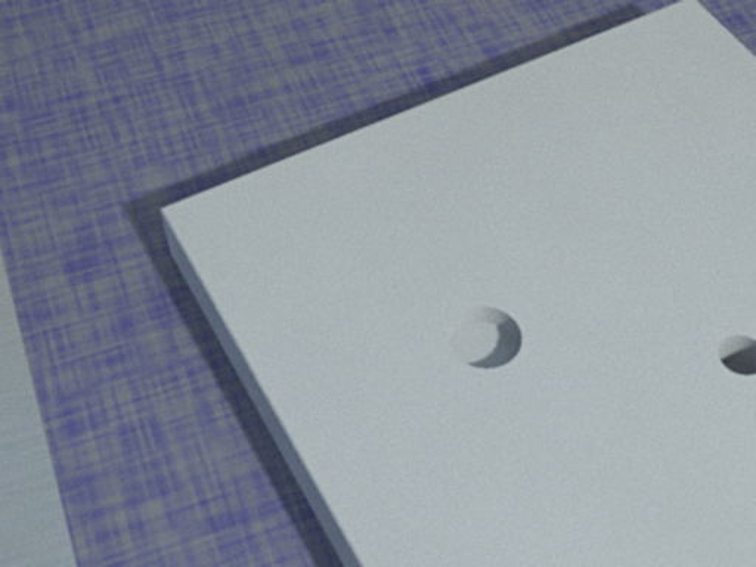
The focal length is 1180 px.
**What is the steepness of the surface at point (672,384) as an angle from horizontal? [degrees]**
approx. 0 deg

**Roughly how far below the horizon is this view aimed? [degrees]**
approx. 54 deg

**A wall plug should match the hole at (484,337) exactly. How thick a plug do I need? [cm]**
approx. 1.7 centimetres

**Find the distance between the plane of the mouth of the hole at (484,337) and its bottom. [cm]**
approx. 0.7 centimetres

